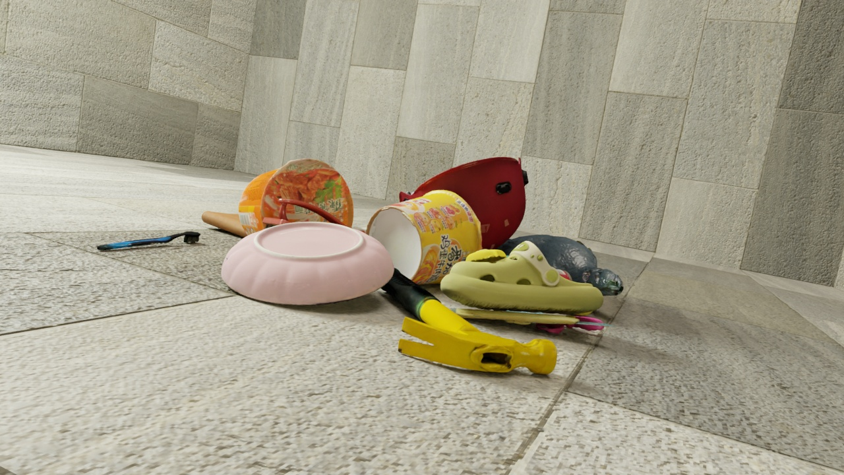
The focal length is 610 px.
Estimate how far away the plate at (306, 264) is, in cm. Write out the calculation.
Edges: (221, 264), (393, 264)
Actual size ≈ 19.4 cm
Apparent size = 393 − 221 = 172 px
Depth = focal length × actual size ÷ apparent size = 610 × 19.4 ÷ 172 = 68.8 cm
